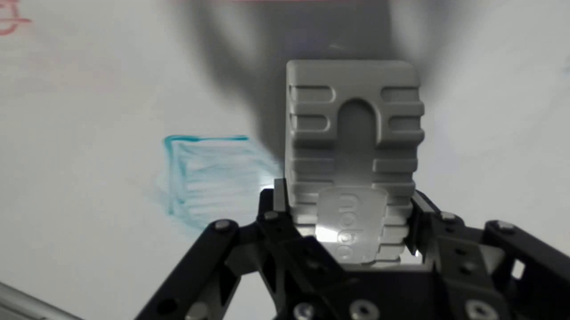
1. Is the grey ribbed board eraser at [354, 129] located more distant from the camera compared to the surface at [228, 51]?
nope
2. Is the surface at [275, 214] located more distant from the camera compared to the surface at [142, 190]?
nope
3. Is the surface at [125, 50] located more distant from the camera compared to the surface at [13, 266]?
nope
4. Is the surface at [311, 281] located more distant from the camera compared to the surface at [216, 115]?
nope
